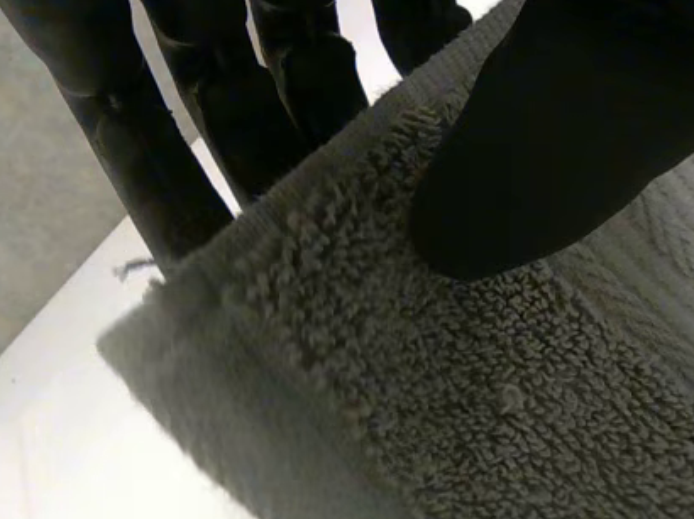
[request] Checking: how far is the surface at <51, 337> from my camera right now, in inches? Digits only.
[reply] 24.3
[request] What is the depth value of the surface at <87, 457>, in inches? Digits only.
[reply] 18.5
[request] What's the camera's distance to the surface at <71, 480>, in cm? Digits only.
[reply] 46.0
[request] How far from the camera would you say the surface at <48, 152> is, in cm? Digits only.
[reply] 63.7
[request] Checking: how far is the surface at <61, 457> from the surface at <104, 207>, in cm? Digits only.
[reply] 27.0
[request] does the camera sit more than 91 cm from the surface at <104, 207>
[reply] No.
